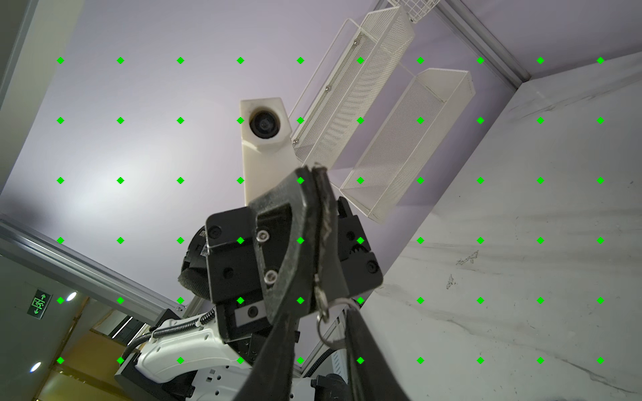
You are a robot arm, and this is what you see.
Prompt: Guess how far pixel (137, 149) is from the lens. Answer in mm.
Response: 554 millimeters.

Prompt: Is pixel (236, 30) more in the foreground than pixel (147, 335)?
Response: No.

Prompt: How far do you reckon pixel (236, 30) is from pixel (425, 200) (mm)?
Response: 622 millimeters.

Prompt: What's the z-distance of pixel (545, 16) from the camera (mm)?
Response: 441 millimeters.

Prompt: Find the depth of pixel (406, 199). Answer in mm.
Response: 636 millimeters.

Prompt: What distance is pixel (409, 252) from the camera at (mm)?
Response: 586 millimeters.

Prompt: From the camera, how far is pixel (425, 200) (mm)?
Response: 635 millimeters.

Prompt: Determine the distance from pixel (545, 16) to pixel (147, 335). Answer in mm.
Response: 869 millimeters.

